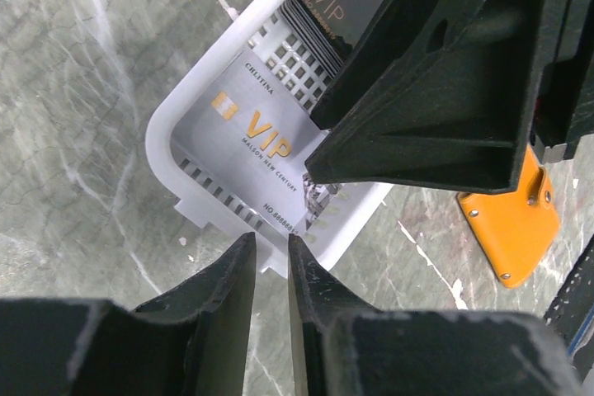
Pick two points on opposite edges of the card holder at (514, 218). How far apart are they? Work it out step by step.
Physical span ~ 7.2 cm
Opposite edges: (481, 244), (553, 196)
Apparent span = sqrt((553 - 481)**2 + (244 - 196)**2) = 87 px
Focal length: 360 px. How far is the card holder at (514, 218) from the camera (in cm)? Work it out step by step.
Depth = focal length * physical span / apparent span = 360 * 7.2 / 87 = 29.8 cm
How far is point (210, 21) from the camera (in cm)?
17.4
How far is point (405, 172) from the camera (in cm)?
14.7
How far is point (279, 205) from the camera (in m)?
0.18
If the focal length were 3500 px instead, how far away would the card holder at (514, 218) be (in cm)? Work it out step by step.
Depth = focal length * physical span / apparent span = 3500 * 7.2 / 87 = 289.7 cm
